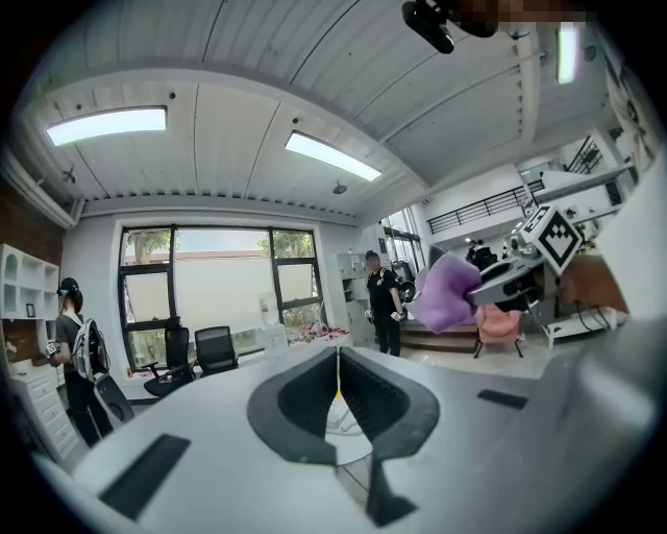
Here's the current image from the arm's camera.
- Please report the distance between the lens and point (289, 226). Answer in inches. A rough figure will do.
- 122in
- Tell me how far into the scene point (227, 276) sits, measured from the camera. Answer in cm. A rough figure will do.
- 237cm
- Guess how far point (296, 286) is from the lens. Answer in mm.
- 3071mm
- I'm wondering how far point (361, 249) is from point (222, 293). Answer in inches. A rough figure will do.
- 123in
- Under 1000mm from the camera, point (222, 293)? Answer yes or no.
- no
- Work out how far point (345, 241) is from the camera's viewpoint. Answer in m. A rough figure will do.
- 3.64m
